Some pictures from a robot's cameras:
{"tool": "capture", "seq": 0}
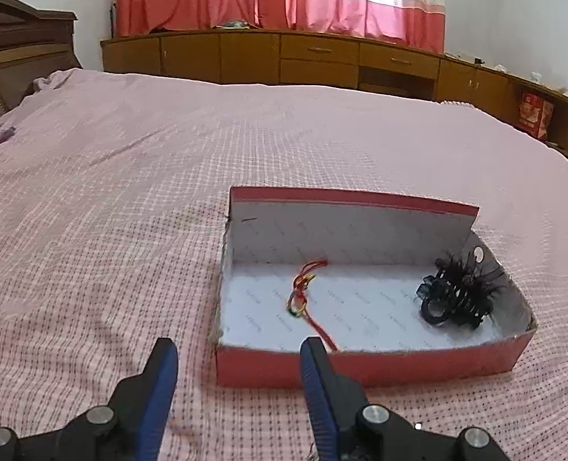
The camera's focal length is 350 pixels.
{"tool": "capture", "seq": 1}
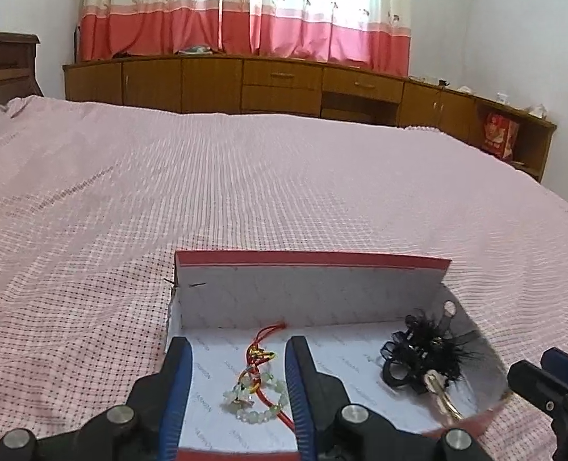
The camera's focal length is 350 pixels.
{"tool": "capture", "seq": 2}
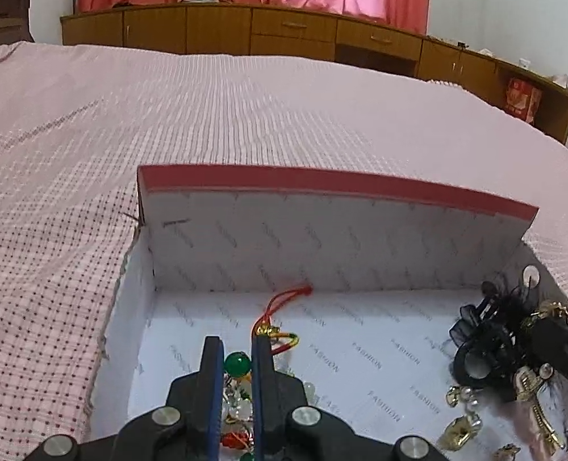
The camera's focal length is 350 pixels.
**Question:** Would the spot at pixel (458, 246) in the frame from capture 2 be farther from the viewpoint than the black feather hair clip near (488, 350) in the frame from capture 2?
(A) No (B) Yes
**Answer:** (B) Yes

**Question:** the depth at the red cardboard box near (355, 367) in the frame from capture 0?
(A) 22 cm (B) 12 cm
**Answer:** (A) 22 cm

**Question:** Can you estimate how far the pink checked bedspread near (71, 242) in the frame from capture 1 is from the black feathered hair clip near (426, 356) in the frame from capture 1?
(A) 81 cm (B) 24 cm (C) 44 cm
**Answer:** (C) 44 cm

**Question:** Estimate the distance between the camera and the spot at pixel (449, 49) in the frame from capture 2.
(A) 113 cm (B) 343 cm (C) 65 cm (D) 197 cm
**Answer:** (D) 197 cm

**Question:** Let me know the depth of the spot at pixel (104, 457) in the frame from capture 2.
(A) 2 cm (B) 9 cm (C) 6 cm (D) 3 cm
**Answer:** (C) 6 cm

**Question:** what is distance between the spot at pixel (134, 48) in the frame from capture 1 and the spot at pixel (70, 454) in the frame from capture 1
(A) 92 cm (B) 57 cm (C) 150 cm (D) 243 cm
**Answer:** (D) 243 cm

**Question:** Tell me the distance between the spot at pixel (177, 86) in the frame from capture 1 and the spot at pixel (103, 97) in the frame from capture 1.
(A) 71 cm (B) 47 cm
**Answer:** (B) 47 cm

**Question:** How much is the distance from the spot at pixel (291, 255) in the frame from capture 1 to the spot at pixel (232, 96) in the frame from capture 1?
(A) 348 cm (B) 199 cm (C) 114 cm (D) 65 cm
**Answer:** (B) 199 cm

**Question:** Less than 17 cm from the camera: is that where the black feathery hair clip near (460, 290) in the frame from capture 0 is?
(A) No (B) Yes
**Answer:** (A) No

